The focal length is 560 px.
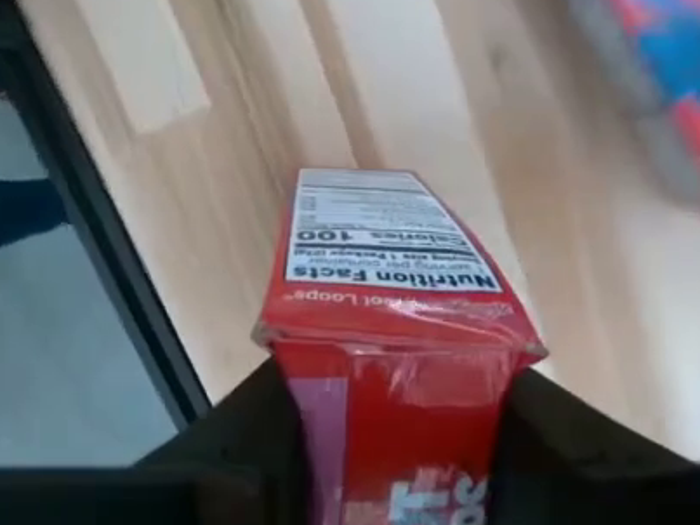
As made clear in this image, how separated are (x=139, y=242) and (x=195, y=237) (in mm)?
24

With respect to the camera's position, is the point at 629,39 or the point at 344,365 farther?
the point at 629,39

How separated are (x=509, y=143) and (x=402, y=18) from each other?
5.7cm

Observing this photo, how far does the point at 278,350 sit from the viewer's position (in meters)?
0.075

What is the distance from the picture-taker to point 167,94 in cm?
20.5

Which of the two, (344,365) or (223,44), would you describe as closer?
(344,365)

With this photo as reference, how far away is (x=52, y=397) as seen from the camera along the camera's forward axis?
1004 millimetres

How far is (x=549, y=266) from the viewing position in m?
0.209

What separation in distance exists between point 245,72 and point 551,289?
5.39 inches

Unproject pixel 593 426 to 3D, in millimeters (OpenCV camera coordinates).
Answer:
(29, 20, 70)

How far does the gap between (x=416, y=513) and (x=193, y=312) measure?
165 mm

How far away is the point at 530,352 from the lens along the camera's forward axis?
3.08 inches

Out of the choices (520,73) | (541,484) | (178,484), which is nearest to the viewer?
(178,484)

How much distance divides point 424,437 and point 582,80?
155 mm

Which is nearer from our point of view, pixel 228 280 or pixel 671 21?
pixel 671 21

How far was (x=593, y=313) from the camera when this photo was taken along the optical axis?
212 mm

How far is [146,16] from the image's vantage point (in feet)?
0.649

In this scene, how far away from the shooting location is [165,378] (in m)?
0.238

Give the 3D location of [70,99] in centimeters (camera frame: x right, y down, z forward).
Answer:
(-10.8, -6.2, 20.9)

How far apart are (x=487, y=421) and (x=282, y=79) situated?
0.508 feet

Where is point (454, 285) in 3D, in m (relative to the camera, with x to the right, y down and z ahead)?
(0.017, 0.004, 0.092)

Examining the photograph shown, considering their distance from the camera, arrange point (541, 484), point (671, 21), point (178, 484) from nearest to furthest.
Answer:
point (178, 484), point (541, 484), point (671, 21)

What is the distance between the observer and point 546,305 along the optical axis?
0.213m
